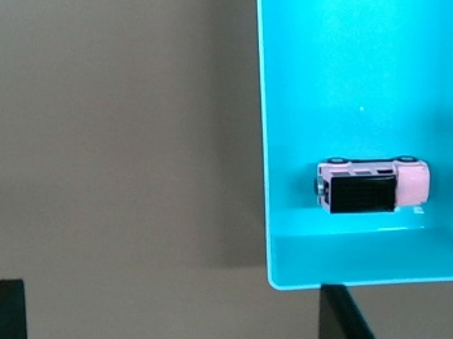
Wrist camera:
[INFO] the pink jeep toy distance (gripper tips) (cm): 40.1
